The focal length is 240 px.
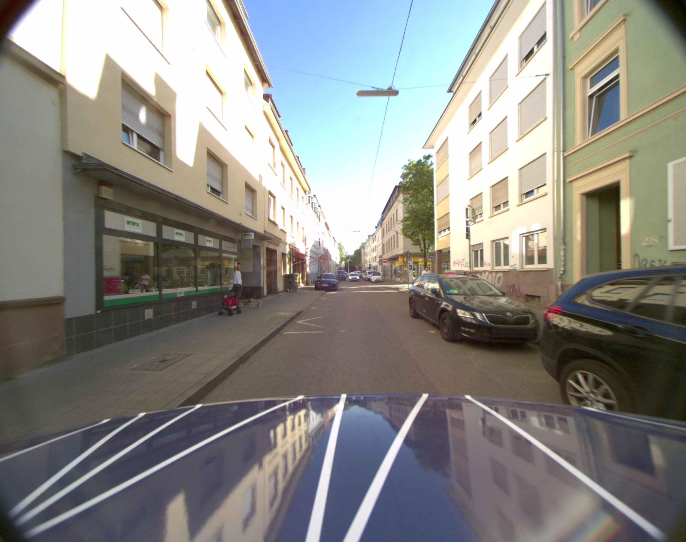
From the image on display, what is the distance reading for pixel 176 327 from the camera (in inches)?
261

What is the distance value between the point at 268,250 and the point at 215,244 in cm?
600

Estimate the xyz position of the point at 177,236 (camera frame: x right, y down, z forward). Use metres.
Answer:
(-4.65, -1.03, 6.72)

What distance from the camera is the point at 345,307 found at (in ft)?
36.2

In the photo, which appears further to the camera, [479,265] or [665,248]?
[479,265]

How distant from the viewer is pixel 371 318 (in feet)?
26.9

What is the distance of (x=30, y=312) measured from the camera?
3.54m

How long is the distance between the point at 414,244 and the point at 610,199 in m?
20.9

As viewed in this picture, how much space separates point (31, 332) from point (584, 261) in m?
12.3

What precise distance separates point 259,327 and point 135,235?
366 centimetres

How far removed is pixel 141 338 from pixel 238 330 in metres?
2.06

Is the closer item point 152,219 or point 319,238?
point 152,219

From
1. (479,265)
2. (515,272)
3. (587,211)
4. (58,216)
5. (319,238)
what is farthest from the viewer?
(319,238)

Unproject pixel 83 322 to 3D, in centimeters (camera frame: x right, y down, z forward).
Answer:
(-471, 89, 435)

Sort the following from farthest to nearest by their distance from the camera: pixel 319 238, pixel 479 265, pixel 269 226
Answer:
pixel 319 238 → pixel 269 226 → pixel 479 265

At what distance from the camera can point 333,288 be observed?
1971cm

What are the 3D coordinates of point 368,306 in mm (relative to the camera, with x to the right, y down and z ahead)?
(1082, 1483, 10970)

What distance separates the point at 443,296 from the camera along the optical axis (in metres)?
5.73

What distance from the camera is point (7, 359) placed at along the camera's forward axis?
3284mm

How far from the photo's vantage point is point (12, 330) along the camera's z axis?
11.0 ft

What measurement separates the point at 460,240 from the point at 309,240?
1741cm

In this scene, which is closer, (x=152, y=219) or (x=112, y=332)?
(x=112, y=332)

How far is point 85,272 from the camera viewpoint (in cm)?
438
